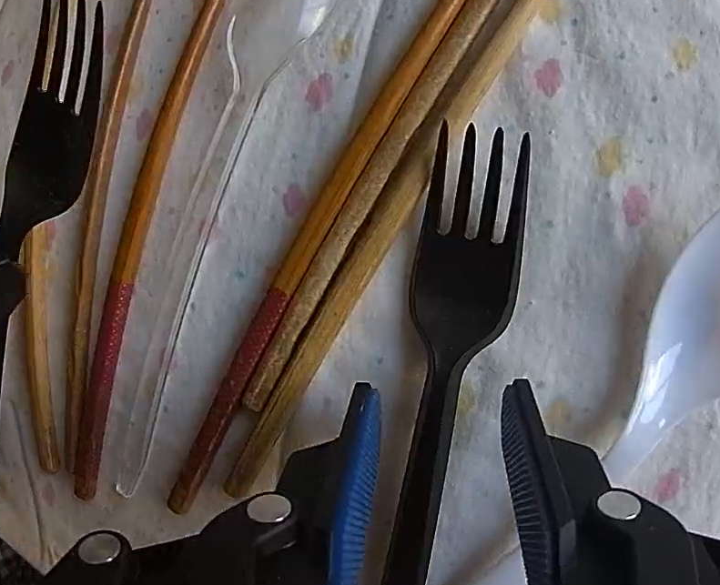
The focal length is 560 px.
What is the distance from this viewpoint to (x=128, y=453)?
0.172 m

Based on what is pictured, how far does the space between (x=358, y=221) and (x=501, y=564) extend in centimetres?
10.0

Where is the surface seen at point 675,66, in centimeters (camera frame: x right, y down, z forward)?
(7.9, -5.8, 11.8)

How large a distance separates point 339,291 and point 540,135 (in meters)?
0.063

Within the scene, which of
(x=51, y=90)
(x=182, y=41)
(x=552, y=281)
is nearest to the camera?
(x=51, y=90)

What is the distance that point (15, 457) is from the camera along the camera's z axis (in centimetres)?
19.1

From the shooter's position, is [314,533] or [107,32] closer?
[314,533]

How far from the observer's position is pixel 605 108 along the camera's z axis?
0.408 ft

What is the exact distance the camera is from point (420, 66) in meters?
0.132

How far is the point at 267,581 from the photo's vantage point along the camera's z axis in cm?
7.0

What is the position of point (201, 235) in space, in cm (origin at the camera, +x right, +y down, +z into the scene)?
(-4.6, -1.6, 15.8)

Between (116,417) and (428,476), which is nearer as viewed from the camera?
(428,476)

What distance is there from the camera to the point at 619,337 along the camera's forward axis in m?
0.127

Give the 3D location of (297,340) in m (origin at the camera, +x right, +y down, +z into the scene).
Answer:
(-0.017, 0.013, 0.147)

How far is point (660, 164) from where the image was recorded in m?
0.121

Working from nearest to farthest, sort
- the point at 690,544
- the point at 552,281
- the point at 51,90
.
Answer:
the point at 690,544 → the point at 51,90 → the point at 552,281

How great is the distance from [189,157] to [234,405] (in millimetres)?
73

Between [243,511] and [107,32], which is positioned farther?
[107,32]

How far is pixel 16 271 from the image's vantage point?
11.6cm

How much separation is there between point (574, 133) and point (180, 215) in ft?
0.368

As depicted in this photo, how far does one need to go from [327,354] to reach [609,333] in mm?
71

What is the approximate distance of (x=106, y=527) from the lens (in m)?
0.179

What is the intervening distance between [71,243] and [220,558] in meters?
0.142
